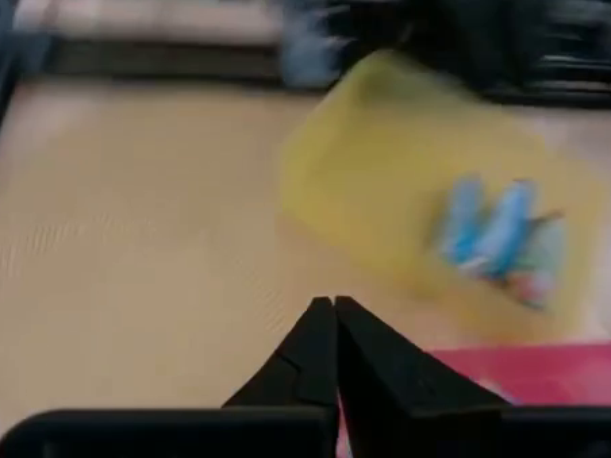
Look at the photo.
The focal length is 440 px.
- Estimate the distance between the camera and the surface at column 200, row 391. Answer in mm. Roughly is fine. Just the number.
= 308
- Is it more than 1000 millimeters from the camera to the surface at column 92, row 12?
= no
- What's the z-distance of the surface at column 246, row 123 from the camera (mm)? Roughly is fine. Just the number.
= 461
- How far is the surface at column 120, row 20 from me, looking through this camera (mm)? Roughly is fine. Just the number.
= 505
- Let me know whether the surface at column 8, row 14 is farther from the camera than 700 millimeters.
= no
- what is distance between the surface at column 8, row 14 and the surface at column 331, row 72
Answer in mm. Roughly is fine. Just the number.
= 373
